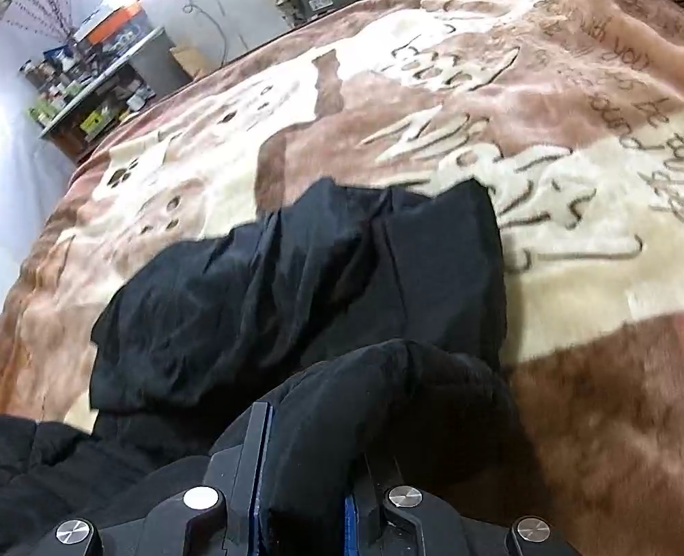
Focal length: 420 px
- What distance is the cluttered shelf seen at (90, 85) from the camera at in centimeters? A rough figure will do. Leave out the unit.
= 161
